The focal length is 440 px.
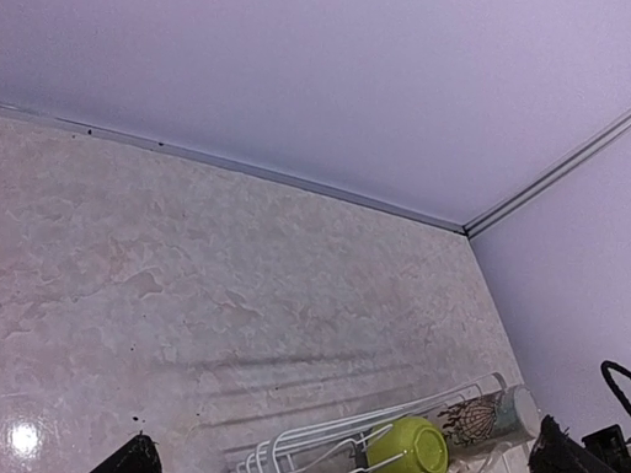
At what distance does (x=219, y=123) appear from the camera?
579mm

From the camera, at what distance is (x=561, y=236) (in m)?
0.891

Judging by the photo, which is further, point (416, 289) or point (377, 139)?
point (416, 289)

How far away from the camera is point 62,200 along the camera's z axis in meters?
0.413

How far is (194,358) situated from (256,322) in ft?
0.313

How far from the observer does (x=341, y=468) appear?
45.2 centimetres

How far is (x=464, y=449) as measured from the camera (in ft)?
1.584

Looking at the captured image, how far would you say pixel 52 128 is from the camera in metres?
0.446

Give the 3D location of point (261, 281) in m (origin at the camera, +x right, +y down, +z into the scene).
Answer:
(-0.067, 0.056, 0.536)

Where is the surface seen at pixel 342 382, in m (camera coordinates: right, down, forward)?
(0.033, 0.184, 0.527)

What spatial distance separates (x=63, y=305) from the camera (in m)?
0.361

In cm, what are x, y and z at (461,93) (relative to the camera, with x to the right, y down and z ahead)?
(22.9, -22.7, 63.7)

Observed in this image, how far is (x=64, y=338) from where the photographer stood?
346mm

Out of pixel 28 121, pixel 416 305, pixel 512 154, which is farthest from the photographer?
pixel 512 154

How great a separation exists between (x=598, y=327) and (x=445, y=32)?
0.697 m

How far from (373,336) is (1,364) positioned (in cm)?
47.5

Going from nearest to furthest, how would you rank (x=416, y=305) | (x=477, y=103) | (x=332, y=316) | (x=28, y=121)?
(x=28, y=121), (x=332, y=316), (x=477, y=103), (x=416, y=305)

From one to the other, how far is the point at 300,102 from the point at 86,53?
0.292 metres

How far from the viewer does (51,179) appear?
1.363ft

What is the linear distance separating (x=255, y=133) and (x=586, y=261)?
2.462 ft

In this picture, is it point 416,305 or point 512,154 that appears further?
point 512,154

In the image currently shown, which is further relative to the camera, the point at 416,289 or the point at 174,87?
the point at 416,289

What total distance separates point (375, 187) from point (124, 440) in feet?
2.058
